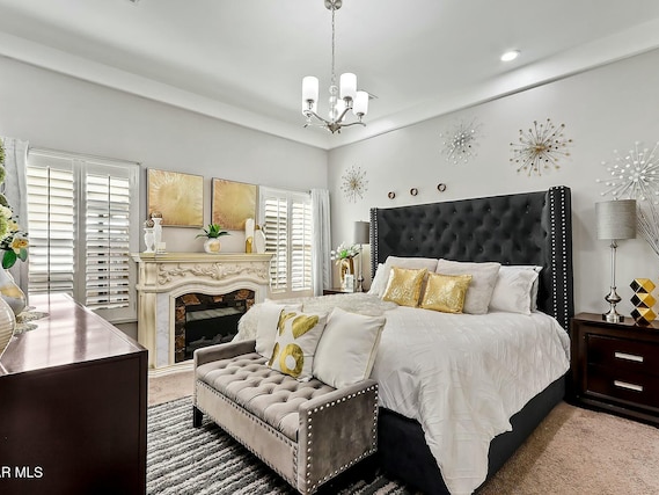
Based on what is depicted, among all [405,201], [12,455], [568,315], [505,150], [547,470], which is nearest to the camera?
[12,455]

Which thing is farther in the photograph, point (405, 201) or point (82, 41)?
point (405, 201)

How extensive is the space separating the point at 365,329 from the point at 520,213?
2.36 meters

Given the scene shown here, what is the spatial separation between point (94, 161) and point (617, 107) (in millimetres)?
4791

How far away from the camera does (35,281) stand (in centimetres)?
318

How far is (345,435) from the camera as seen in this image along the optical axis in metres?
1.74

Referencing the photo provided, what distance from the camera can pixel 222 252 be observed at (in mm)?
4414

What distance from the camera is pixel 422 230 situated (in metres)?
4.22

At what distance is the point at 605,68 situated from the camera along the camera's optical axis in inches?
122

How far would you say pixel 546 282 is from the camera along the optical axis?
3.22 metres

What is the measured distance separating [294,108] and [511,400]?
3925mm

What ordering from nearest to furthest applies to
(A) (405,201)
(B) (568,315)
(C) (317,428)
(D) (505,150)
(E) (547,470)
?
(C) (317,428) → (E) (547,470) → (B) (568,315) → (D) (505,150) → (A) (405,201)

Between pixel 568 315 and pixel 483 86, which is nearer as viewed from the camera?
pixel 568 315

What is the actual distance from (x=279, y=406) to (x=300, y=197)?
3.80m

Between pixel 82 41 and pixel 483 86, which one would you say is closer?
pixel 82 41

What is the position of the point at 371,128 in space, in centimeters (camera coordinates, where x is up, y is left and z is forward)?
(166, -58, 497)

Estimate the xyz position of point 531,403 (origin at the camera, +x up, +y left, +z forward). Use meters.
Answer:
(-1.04, -1.34, 2.37)

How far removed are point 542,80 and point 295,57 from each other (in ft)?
7.75

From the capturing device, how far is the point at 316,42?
306 centimetres

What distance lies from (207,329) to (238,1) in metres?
3.20

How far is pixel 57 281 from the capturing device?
328 cm

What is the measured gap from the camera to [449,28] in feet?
9.44

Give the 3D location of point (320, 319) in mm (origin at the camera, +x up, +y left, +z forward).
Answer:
(-439, 56, 2184)
